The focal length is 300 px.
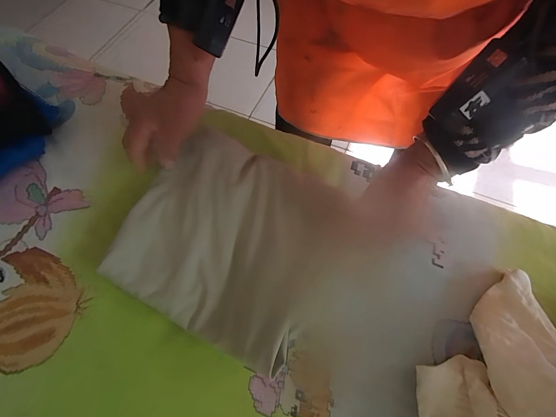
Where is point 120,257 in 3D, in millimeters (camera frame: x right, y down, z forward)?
(-191, 59, 366)

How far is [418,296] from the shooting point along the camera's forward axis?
1.278 feet

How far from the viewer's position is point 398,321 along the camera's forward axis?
379mm

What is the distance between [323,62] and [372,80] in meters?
0.088

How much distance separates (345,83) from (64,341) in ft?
1.782

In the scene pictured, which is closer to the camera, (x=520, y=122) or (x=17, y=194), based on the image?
(x=520, y=122)

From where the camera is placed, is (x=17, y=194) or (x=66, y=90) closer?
(x=17, y=194)

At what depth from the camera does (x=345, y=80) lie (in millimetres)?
495

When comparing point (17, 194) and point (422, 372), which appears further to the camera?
point (17, 194)

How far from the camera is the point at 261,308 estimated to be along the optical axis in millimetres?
321

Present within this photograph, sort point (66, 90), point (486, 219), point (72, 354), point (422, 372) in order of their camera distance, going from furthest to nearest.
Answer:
point (66, 90) → point (486, 219) → point (72, 354) → point (422, 372)

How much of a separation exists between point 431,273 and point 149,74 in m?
1.681

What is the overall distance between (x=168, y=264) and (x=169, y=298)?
4.0 centimetres

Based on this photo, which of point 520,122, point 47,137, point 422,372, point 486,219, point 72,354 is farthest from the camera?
point 47,137

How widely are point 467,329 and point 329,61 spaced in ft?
1.412

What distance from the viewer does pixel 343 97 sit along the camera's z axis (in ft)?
1.720

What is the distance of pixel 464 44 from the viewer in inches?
11.28

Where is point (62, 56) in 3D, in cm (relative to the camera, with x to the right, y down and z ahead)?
(-40.1, -28.4, 55.2)

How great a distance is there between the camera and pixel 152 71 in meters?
1.589

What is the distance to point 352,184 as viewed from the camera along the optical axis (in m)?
0.445

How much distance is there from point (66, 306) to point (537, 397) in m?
0.523

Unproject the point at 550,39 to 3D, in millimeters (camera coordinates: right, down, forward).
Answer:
(207, -129, 214)

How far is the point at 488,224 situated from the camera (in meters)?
0.412
